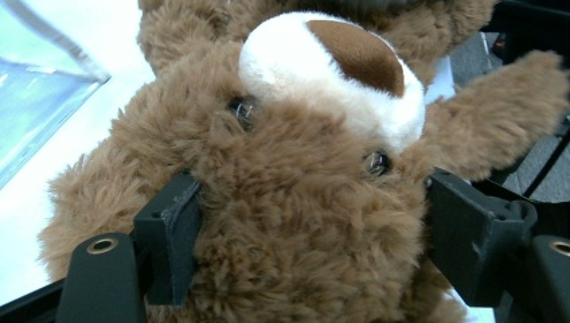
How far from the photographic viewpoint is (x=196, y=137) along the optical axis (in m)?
0.083

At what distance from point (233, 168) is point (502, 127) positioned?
11.7 cm

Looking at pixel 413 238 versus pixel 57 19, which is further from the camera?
pixel 57 19

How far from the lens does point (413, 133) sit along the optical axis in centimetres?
8.4

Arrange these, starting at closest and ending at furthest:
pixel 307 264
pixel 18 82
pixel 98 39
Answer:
pixel 307 264 < pixel 18 82 < pixel 98 39

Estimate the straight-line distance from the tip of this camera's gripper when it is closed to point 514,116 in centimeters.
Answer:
9.3

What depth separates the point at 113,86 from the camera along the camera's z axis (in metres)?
0.244

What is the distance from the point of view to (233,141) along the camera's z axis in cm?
7.9

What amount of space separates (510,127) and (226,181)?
0.394ft

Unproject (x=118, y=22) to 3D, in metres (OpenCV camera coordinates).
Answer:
(-0.172, -0.144, 0.299)

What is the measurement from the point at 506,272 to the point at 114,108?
25.6 centimetres

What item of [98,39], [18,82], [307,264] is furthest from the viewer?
[98,39]

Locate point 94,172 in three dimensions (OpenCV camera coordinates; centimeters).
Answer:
(-5.7, 0.3, 8.7)

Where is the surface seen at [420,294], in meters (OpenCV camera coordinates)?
(0.039, 0.039, 0.085)

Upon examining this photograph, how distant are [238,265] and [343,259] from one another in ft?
0.088

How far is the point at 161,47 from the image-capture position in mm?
149

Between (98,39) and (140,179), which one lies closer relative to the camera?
(140,179)

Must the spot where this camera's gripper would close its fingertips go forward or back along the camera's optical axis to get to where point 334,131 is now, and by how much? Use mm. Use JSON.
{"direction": "back", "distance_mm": 34}

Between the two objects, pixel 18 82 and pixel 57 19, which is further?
pixel 57 19

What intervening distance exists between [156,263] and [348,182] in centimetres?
5.0

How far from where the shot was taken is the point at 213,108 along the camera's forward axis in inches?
3.31

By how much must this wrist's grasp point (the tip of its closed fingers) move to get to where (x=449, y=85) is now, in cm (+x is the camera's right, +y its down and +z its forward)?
(13.2, -7.3, 13.6)

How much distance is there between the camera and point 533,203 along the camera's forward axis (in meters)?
0.331

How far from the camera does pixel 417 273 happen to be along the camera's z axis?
8.4cm

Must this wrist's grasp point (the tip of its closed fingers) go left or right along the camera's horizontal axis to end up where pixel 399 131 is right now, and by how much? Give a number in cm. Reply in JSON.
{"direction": "right", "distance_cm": 2.3}

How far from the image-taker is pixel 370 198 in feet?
0.252

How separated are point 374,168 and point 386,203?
0.010 meters
